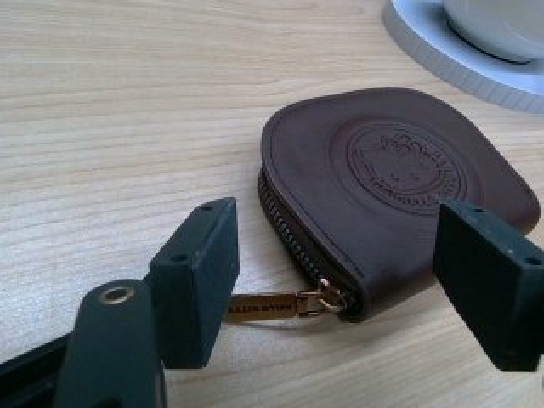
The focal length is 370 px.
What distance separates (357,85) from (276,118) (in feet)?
0.32

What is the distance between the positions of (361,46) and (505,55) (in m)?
0.11

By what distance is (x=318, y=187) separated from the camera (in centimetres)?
12.7

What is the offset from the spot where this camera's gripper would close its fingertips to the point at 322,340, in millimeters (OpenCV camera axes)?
(-3, 38, 8)

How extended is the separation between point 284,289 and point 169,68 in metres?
0.13

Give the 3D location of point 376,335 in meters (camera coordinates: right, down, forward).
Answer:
(0.036, 0.046, 0.125)

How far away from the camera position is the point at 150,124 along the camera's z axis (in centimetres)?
16.4

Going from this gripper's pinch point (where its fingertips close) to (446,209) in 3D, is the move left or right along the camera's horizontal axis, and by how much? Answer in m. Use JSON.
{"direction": "right", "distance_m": 0.026}

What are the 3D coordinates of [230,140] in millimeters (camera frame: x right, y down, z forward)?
(-18, -29, 168)

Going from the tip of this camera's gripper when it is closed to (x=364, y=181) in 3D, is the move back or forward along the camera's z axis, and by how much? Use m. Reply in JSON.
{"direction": "forward", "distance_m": 0.020}

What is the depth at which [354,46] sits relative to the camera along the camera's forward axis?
25.0 centimetres

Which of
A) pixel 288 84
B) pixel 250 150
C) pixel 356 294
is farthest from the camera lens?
pixel 288 84

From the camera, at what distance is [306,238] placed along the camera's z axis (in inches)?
4.67

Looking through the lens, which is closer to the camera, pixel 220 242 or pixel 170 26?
pixel 220 242

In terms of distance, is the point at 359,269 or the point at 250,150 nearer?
the point at 359,269

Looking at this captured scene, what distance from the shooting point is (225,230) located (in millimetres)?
89

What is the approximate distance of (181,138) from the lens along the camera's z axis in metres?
0.16

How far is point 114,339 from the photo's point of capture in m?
0.06

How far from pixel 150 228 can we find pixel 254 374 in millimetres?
61

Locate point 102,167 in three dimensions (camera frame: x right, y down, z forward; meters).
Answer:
(-0.064, -0.014, 0.145)

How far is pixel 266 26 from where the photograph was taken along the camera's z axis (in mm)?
240

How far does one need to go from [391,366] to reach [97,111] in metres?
0.15

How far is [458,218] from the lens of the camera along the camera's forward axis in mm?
86

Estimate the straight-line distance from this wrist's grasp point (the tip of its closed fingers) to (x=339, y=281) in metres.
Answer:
0.02

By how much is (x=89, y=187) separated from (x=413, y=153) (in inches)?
4.90

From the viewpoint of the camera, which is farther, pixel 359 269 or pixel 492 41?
pixel 492 41

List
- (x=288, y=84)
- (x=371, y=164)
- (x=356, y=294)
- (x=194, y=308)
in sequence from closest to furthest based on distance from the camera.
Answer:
(x=194, y=308) → (x=356, y=294) → (x=371, y=164) → (x=288, y=84)
